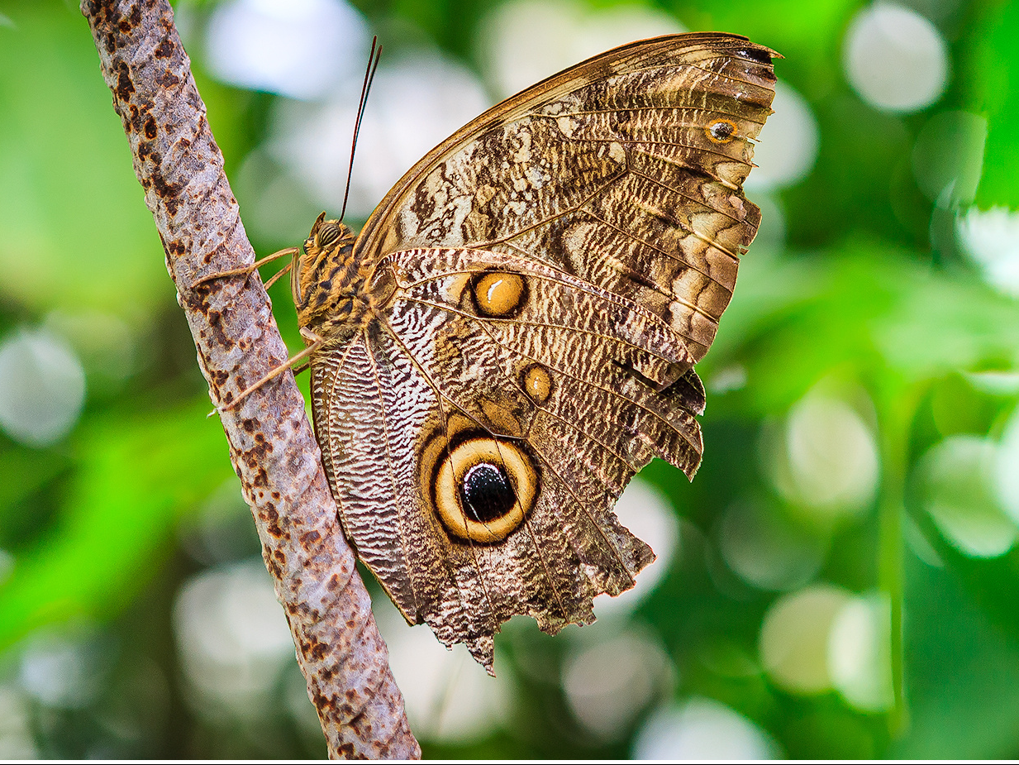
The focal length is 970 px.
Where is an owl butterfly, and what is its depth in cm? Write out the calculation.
Pixel: (530, 333)
Edge pixels: (400, 609), (690, 33)
Apparent size = √((690 − 400)² + (609 − 33)²) = 645 px
Physical size ≈ 9.0 cm
Depth = focal length × physical size / apparent size = 970 × 9.0 / 645 = 13.5 cm
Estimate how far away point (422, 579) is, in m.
0.14
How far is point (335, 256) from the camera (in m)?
0.13
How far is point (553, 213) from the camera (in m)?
0.14
